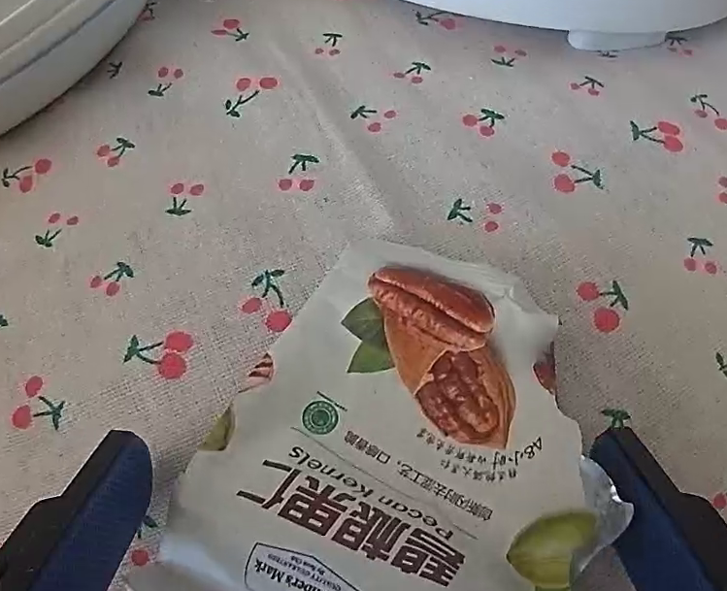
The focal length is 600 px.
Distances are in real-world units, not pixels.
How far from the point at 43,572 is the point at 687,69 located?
0.741 feet

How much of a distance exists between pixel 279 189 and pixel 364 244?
32mm

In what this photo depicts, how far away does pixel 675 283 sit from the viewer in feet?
0.44

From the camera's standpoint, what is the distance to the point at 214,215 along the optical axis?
0.15m

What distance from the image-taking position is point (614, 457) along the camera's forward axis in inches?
4.04

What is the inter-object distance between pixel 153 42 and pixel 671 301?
7.46 inches

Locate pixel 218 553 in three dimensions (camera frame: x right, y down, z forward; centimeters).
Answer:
(-2.5, 4.5, 9.5)

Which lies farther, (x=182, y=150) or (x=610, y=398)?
(x=182, y=150)

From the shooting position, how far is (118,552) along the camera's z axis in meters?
0.10

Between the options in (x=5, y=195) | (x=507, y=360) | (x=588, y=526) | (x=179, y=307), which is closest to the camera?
(x=588, y=526)

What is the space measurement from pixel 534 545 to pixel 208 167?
128 mm

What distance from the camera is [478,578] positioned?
86 millimetres

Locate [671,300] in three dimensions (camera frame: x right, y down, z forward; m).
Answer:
(0.075, 0.002, 0.133)

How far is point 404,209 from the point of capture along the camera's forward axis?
151 millimetres

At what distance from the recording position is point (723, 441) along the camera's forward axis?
114 millimetres

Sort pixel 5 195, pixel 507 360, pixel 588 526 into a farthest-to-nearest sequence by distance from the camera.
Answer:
pixel 5 195 > pixel 507 360 > pixel 588 526

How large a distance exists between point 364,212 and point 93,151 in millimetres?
89

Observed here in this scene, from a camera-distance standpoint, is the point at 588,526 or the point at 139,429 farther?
the point at 139,429

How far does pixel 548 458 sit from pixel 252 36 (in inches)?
6.60

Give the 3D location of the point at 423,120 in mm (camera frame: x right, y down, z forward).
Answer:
(17, -51, 168)

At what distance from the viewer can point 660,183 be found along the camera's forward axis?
152mm

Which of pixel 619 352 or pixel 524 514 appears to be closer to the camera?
pixel 524 514

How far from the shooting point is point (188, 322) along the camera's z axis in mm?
138
